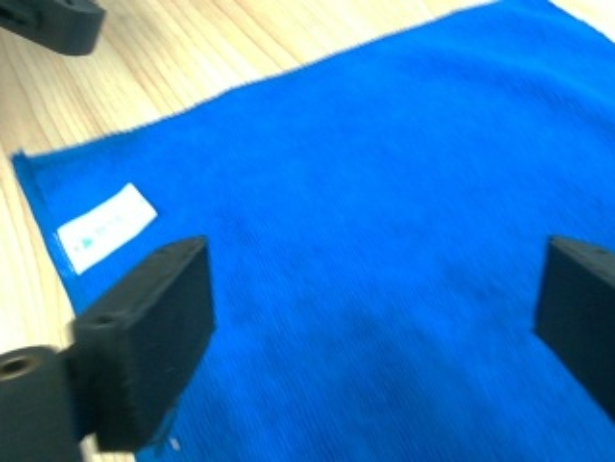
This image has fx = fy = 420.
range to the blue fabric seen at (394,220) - 0.17 meters.
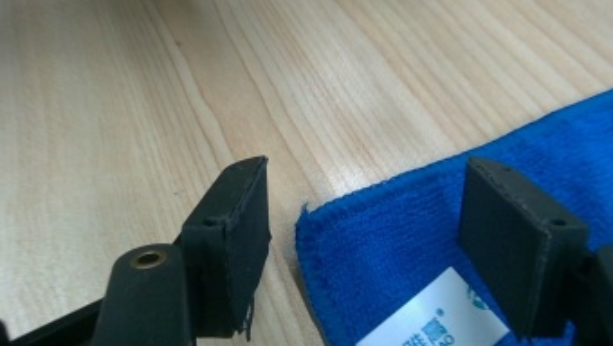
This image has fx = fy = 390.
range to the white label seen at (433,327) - 0.10 meters.
